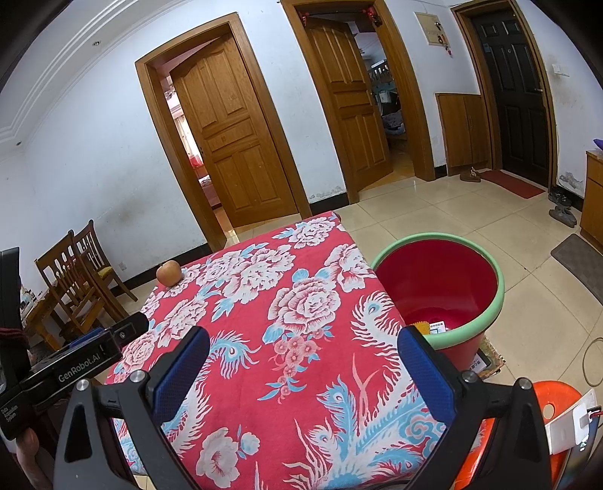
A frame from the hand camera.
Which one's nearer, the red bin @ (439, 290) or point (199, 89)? The red bin @ (439, 290)
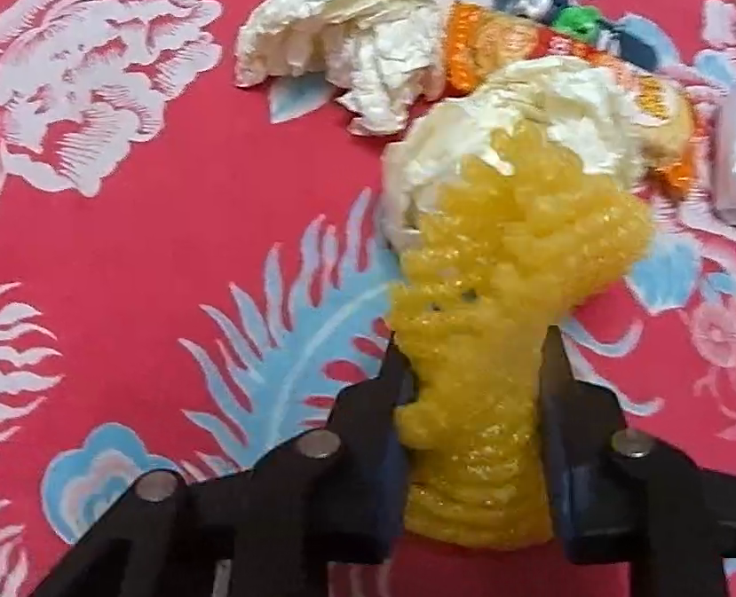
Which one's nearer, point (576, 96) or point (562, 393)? Point (562, 393)
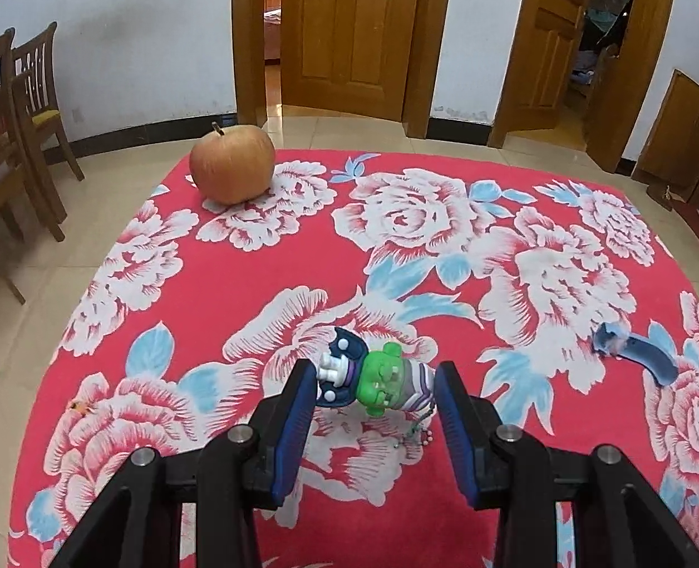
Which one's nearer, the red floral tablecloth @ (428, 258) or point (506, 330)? Point (506, 330)
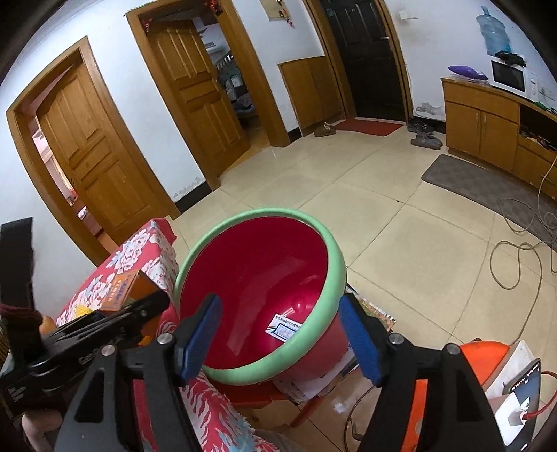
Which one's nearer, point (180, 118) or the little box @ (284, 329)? The little box @ (284, 329)
